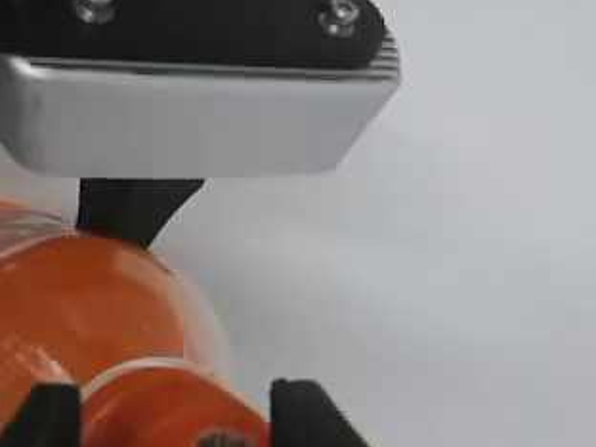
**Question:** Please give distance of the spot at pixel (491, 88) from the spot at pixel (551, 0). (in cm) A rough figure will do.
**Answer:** 5

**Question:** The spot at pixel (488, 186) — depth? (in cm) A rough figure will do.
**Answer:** 42

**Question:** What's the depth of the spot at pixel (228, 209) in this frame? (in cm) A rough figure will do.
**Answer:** 37

